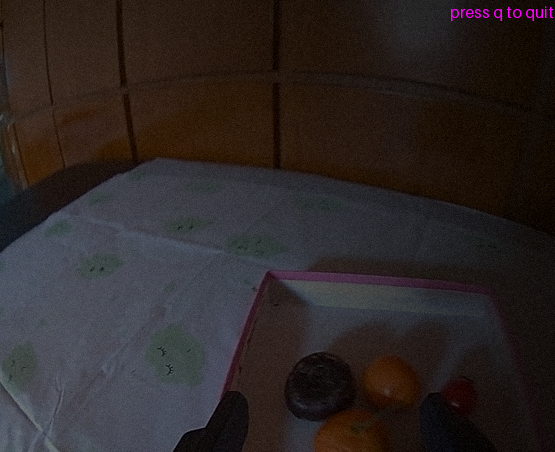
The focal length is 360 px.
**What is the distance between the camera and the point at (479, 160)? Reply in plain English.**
From the look of it, the point at (479, 160) is 43.3 centimeters from the camera.

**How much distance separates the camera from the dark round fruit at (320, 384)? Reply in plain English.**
The camera sees the dark round fruit at (320, 384) at a depth of 18.8 centimeters.

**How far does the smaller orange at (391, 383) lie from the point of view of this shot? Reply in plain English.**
Measured from the camera, the smaller orange at (391, 383) is 17.8 centimeters away.

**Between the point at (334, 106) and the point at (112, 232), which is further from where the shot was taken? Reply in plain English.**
Looking at the point at (112, 232) and the point at (334, 106), the one further back is the point at (334, 106).

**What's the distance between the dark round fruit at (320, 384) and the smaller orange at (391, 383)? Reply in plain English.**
A straight line from the dark round fruit at (320, 384) to the smaller orange at (391, 383) would be 4.1 centimeters long.

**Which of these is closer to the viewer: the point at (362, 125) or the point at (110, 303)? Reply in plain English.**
Between the point at (110, 303) and the point at (362, 125), the nearer to the camera turns out to be the point at (110, 303).

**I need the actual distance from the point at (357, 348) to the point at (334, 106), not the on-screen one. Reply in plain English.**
Taking depth into account, the point at (357, 348) and the point at (334, 106) are 38.2 centimeters apart.

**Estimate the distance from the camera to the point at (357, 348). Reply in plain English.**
The estimated depth of the point at (357, 348) from the camera is 23.8 centimeters.

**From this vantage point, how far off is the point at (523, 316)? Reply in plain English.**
Looking through the camera, the point at (523, 316) is about 25.9 centimeters away.

